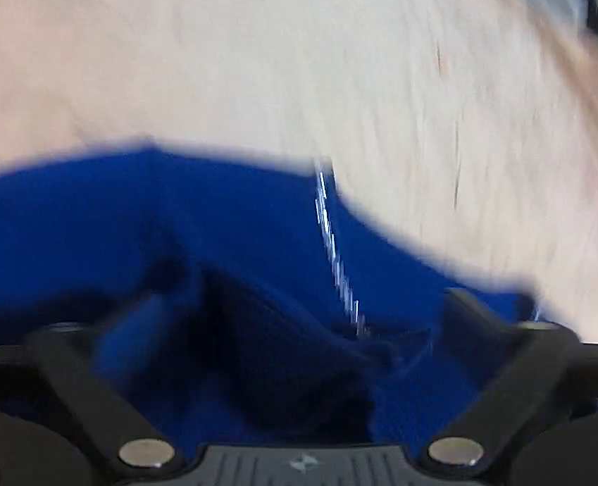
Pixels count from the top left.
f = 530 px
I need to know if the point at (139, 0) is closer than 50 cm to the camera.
yes

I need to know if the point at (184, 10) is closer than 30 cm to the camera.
yes

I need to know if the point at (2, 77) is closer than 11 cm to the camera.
no

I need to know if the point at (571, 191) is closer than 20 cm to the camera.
no

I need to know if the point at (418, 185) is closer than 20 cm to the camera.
no

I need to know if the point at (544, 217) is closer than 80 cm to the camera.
yes

